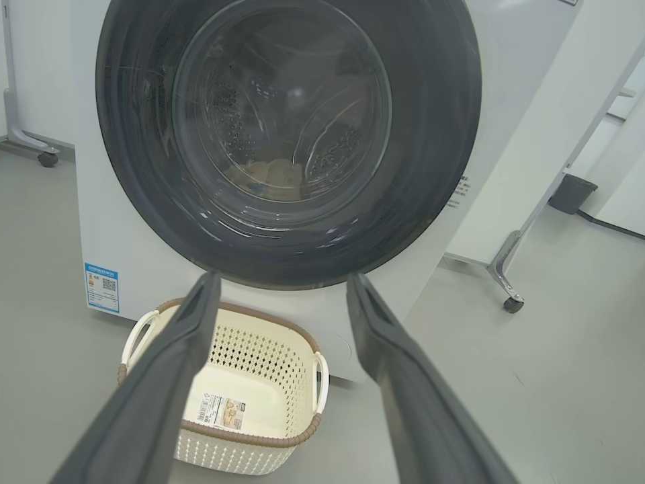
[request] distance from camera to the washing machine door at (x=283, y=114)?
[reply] ~461 mm
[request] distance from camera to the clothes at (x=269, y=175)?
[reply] ~503 mm
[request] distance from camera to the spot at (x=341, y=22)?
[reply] ~384 mm
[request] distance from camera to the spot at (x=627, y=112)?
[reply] ~3141 mm
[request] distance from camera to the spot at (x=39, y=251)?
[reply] ~732 mm
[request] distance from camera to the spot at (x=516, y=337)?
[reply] ~1082 mm
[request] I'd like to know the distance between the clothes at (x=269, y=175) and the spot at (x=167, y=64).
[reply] ~205 mm
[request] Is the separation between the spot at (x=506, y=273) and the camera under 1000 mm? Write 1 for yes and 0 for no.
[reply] 0
